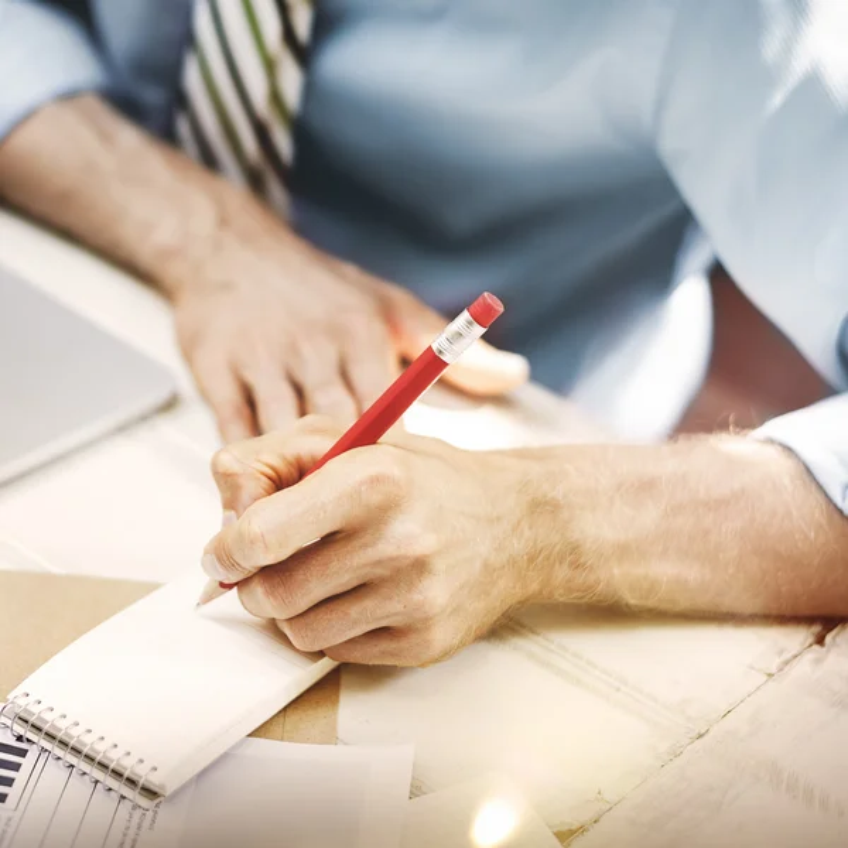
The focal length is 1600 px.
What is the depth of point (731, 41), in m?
0.777
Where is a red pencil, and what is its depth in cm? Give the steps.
Pixel: (404, 393)
Opposite edges: (198, 605), (495, 297)
Apparent size = √((495 − 198)² + (605 − 297)²) = 428 px
Actual size ≈ 16.8 cm
Depth = focal length × actual size / apparent size = 1600 × 16.8 / 428 = 62.8 cm
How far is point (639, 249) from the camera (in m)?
0.909
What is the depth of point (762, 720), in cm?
66.1
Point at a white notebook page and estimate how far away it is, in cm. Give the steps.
Pixel: (173, 681)
Opposite edges: (12, 698), (331, 662)
Apparent size = √((331 − 12)² + (698 − 662)²) = 321 px
Actual size ≈ 12.7 cm
Depth = focal length × actual size / apparent size = 1600 × 12.7 / 321 = 63.3 cm
